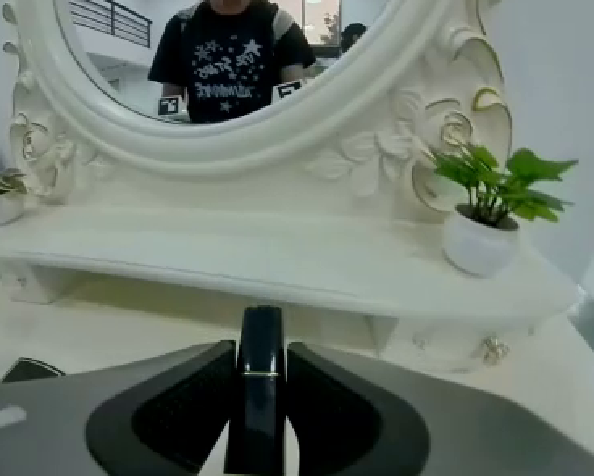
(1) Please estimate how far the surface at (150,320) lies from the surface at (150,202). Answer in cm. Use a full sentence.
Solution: The surface at (150,320) and the surface at (150,202) are 13.9 centimeters apart.
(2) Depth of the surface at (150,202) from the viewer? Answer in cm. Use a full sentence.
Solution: The surface at (150,202) is at a depth of 26.2 centimeters.
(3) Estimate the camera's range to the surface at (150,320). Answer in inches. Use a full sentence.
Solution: The estimated depth of the surface at (150,320) from the camera is 8.9 inches.
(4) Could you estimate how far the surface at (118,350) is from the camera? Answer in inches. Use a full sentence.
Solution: The surface at (118,350) lies at roughly 7.3 inches from the camera.
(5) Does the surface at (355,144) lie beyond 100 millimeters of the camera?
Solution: Yes.
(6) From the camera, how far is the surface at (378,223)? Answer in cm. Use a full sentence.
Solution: From the lens, the surface at (378,223) is about 25.4 centimeters away.
